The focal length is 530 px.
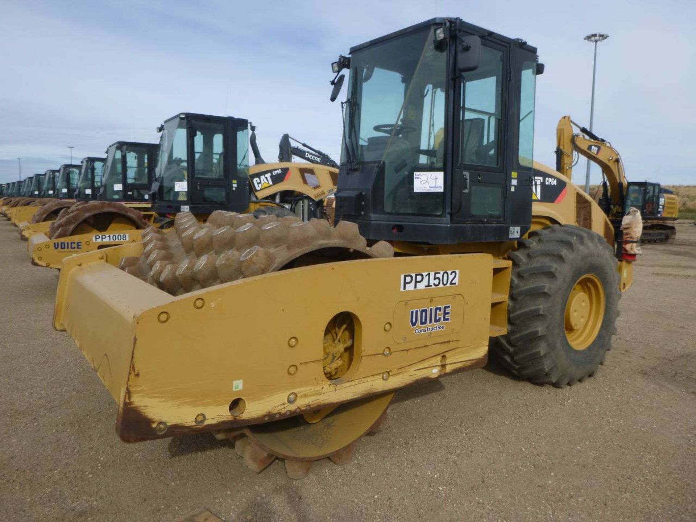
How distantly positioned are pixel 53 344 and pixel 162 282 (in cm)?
328

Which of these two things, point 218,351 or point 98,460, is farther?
point 98,460

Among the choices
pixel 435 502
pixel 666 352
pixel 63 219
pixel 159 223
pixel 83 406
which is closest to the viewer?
pixel 435 502

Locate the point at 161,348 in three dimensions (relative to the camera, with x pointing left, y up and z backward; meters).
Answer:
(0.69, -0.32, -1.95)

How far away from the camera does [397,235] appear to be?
368 cm

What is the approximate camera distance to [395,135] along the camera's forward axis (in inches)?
145

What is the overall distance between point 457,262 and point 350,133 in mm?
1567

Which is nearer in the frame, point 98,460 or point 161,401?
point 161,401

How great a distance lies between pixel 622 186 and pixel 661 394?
394 cm

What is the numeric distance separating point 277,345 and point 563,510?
5.33ft

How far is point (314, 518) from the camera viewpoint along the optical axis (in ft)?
8.00

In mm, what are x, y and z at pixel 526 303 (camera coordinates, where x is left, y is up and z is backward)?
(-1263, -301, -3719)

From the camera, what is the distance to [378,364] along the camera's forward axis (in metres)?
2.66

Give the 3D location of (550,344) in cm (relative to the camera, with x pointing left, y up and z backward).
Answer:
(-147, -60, -381)

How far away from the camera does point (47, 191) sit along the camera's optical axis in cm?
2602

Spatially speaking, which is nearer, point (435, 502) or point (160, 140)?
point (435, 502)

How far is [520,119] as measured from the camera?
3.92 metres

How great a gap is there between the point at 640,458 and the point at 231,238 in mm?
2657

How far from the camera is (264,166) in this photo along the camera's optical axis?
10625 millimetres

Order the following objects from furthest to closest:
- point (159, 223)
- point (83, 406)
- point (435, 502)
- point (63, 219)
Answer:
point (159, 223), point (63, 219), point (83, 406), point (435, 502)

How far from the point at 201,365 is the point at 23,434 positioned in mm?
1984

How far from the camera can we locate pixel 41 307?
23.4ft

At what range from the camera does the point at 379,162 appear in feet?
12.3
